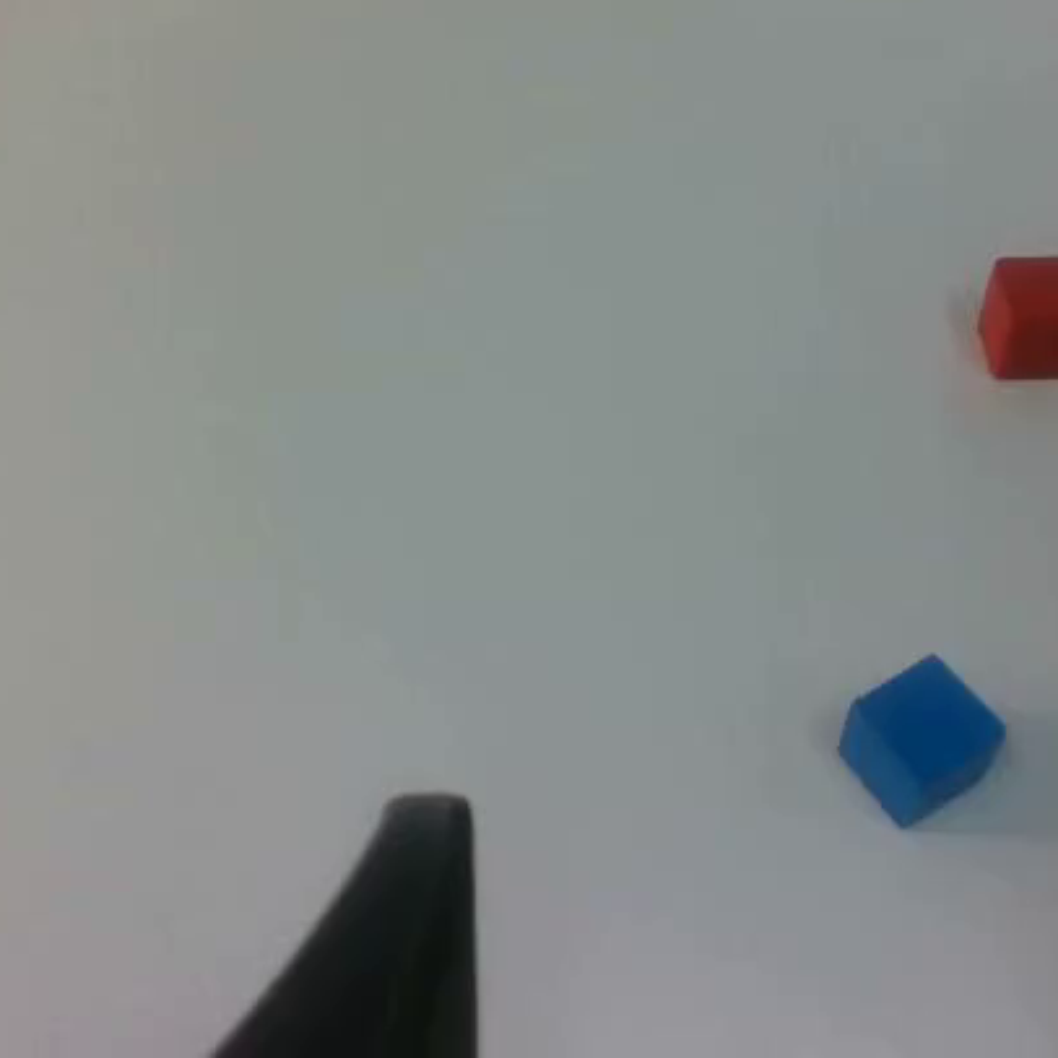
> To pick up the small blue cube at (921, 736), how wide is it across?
3.8 centimetres
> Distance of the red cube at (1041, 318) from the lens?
51.3 centimetres
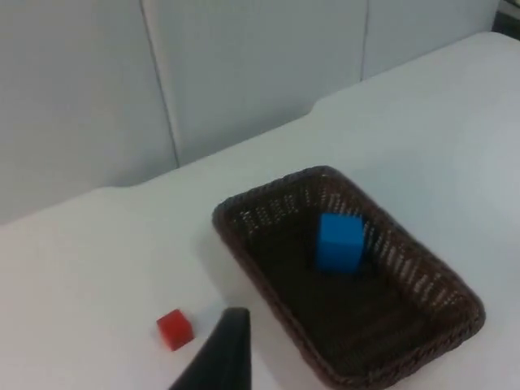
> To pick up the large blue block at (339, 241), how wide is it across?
5.5 centimetres
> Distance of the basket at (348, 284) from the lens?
60.3 centimetres
